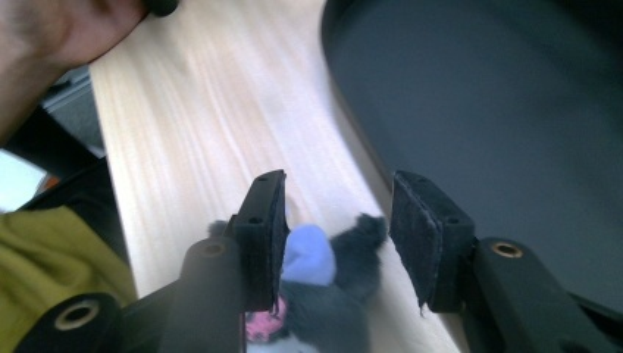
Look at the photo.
**30 centimetres — is pixel (359,100) closer than that to the camera?
(A) Yes (B) No**
A

**Which one is closer up, pixel (340,202) or pixel (31,315)?
(A) pixel (31,315) (B) pixel (340,202)**
B

**Which sits further from the lens, pixel (528,230) or pixel (225,28)?
(A) pixel (225,28) (B) pixel (528,230)**
A

**How far is the plush toy near (323,287) to pixel (359,100)?
(A) 11.0 centimetres (B) 4.4 centimetres (C) 6.9 centimetres**
A

